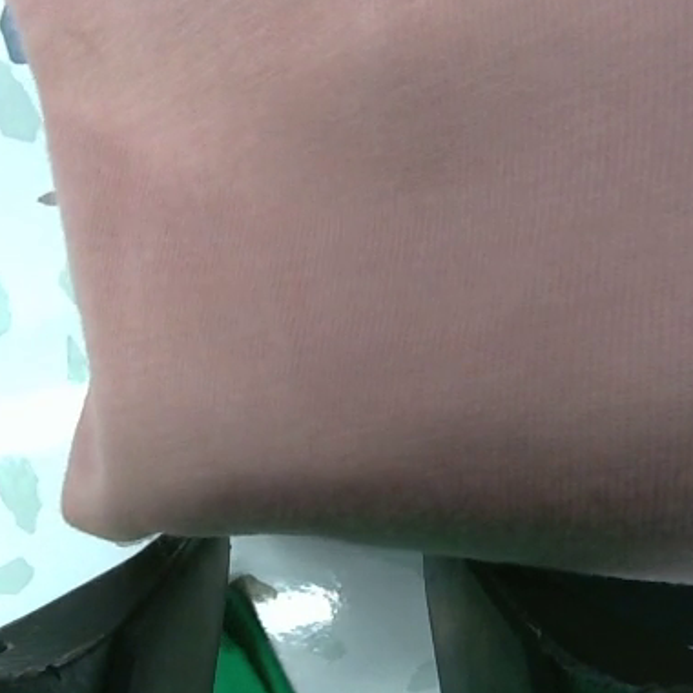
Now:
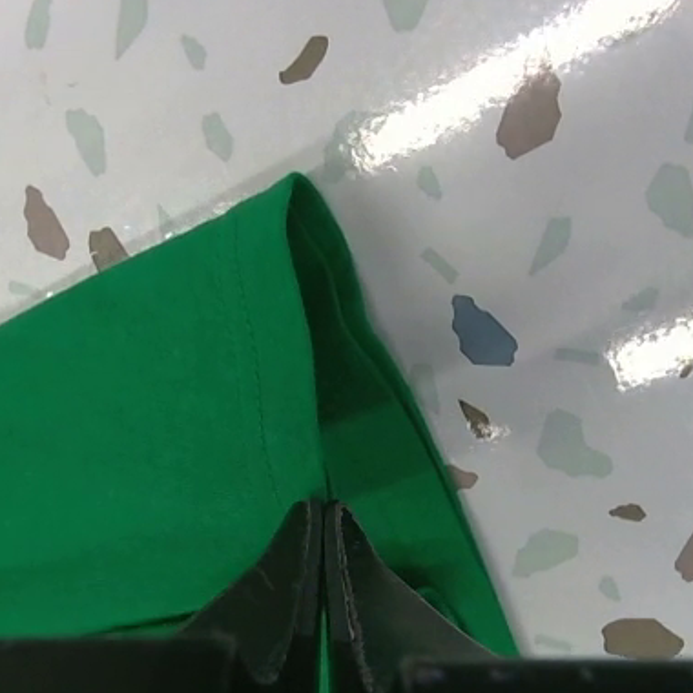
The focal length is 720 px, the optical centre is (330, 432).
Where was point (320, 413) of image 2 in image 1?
out of view
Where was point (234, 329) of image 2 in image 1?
out of view
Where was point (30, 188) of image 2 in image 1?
out of view
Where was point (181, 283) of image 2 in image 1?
out of view
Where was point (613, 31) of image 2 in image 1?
out of view
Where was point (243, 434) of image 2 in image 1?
out of view
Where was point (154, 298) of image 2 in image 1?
out of view
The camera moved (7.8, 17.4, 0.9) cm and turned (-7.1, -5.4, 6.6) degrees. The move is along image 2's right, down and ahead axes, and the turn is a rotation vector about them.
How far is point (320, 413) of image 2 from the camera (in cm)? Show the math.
Same point in image 1: out of view, so can't triangulate
Depth ≈ 19.0 cm
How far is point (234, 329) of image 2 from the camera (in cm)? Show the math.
Same point in image 1: out of view, so can't triangulate
Depth ≈ 18.9 cm
